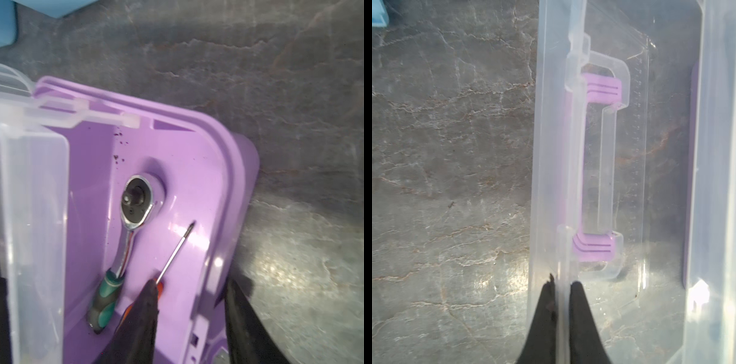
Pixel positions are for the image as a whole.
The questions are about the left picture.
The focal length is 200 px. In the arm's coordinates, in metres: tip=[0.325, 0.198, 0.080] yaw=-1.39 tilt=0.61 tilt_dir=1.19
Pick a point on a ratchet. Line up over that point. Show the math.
Ratchet: pixel (137, 202)
Spot straight below the gripper: (196, 285)
Gap right in the image: about -0.062 m
Gap up in the image: about 0.026 m
Image right, in the arm's axes = (cos(yaw), sin(yaw)) = (cos(-1.39), sin(-1.39)) = (0.180, -0.984)
Image up, in the arm's axes = (-sin(yaw), cos(yaw)) = (0.984, 0.180)
Move = gap right * image right + gap up * image up = -0.062 * (0.180, -0.984) + 0.026 * (0.984, 0.180) = (0.014, 0.066) m
Goal = tip + move = (0.325, 0.198) + (0.014, 0.066) = (0.339, 0.264) m
Distance to move = sqrt(0.014^2 + 0.066^2) = 0.067 m
Lined up already (within 0.02 m)? 0.067 >= 0.02, so no
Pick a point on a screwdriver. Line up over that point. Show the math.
Screwdriver: pixel (177, 248)
Spot straight below the gripper: (196, 285)
Gap right in the image: about -0.043 m
Gap up in the image: about -0.012 m, ignoring height (the point only appears above the landing spot because of the viewpoint)
Image right, in the arm's axes = (cos(yaw), sin(yaw)) = (cos(-1.39), sin(-1.39)) = (0.180, -0.984)
Image up, in the arm's axes = (-sin(yaw), cos(yaw)) = (0.984, 0.180)
Move = gap right * image right + gap up * image up = -0.043 * (0.180, -0.984) + (-0.012) * (0.984, 0.180) = (-0.020, 0.040) m
Goal = tip + move = (0.325, 0.198) + (-0.020, 0.040) = (0.305, 0.238) m
Distance to move = sqrt((-0.020)^2 + 0.040^2) = 0.045 m
Lined up already (within 0.02 m)? 0.045 >= 0.02, so no
